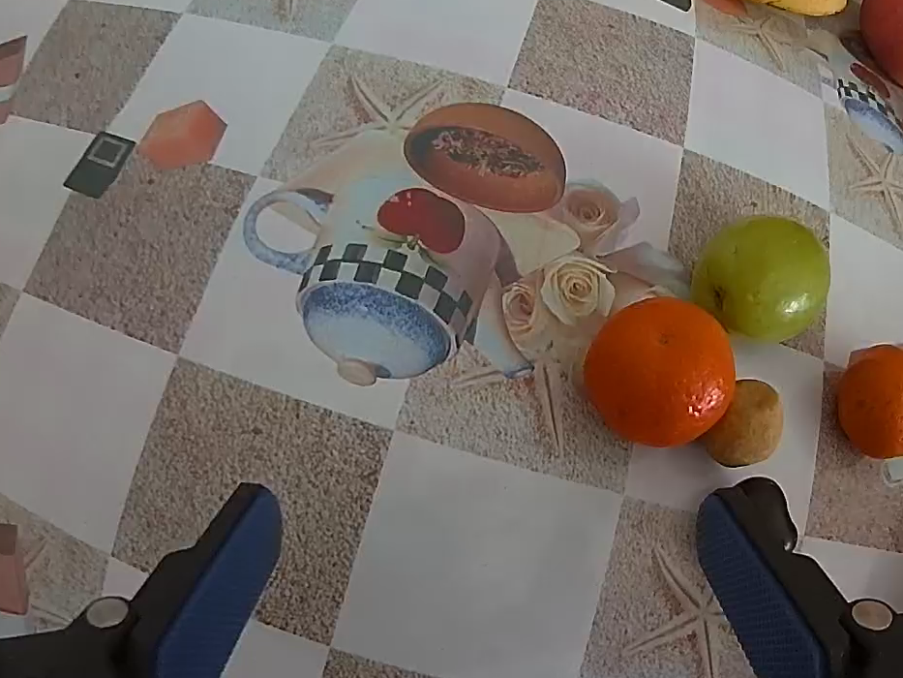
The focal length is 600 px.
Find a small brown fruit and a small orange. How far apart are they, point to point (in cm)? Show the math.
Small brown fruit: pixel (744, 436), depth ≈ 15.0 cm
Small orange: pixel (658, 370), depth ≈ 14.1 cm
Difference in the image plane ≈ 3.4 cm
Depth difference = 15.0 − 14.1 = 0.9 cm
Distance = √(difference in the image plane² + depth difference²) = √(3.4² + 0.9²) = 3.5 cm
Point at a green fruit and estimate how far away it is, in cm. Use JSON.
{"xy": [761, 274], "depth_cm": 15.2}
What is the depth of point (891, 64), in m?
0.234
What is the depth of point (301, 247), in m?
0.170
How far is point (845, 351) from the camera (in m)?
0.186
